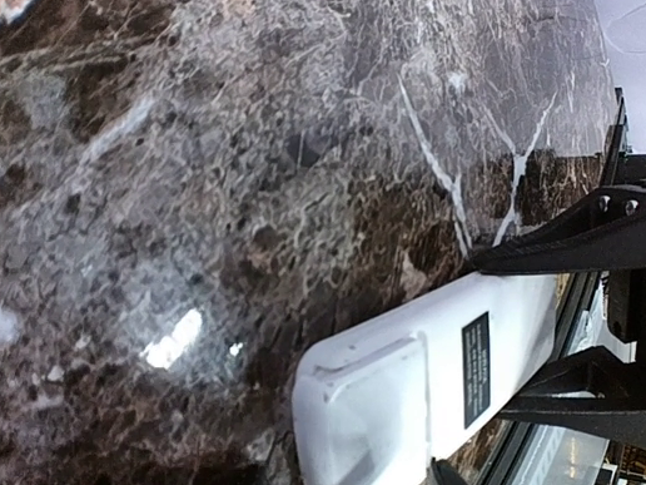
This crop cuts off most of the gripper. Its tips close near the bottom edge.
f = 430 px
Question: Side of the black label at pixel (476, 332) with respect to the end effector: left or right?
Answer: I'm going with right.

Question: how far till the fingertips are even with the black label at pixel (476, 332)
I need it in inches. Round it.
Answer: Approximately 2in.

